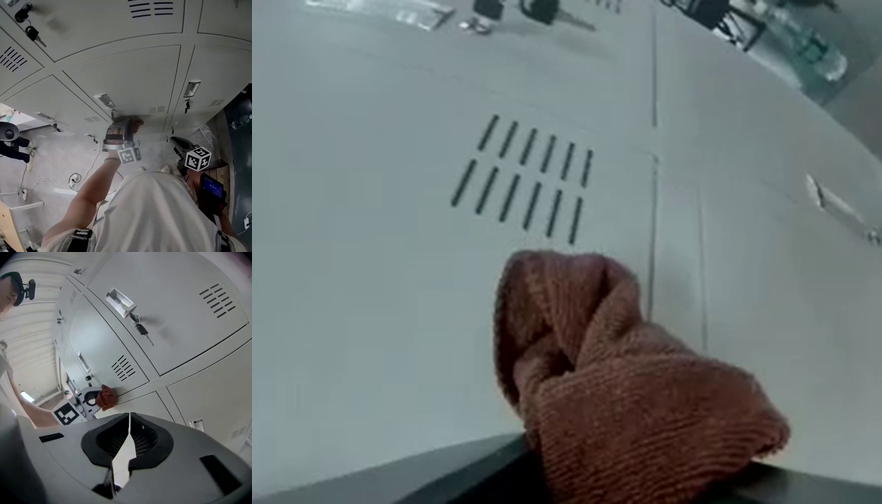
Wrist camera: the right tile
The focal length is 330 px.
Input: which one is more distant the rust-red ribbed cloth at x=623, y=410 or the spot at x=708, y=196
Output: The spot at x=708, y=196.
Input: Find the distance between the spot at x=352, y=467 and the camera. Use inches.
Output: 3.2 inches.
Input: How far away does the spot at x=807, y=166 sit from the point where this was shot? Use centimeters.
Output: 28.9 centimeters.
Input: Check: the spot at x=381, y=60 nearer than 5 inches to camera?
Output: No.
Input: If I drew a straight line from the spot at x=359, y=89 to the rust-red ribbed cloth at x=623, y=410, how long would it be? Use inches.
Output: 7.5 inches.
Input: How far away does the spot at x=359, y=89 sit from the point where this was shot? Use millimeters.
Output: 150 millimeters.
